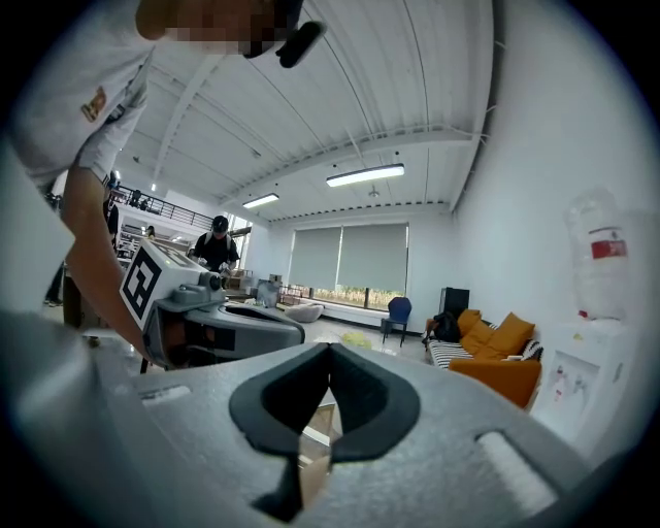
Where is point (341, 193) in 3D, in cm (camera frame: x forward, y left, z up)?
(332.8, -23.3, 161.3)

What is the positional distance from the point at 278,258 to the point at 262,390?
16.801 feet

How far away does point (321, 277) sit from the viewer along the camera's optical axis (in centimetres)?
436.1

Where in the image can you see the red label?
[607, 250]

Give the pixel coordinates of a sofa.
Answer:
(500, 361)

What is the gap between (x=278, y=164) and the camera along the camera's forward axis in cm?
246.3

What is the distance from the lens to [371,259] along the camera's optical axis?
3833 millimetres

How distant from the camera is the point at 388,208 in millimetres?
3614

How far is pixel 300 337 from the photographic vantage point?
13.4 centimetres

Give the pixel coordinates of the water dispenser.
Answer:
(583, 387)

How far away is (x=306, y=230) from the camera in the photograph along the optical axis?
4809 millimetres

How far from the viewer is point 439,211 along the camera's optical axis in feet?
10.098

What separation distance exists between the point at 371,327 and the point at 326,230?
2923 millimetres

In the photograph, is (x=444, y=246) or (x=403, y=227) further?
(x=403, y=227)

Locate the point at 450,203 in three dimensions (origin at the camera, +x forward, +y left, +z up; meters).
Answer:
(2.852, -2.651, 1.365)

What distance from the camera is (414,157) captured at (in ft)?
6.493

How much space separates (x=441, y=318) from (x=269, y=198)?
371.0 cm

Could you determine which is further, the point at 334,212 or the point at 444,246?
the point at 334,212

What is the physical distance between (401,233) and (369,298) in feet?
5.929

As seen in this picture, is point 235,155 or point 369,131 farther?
point 235,155
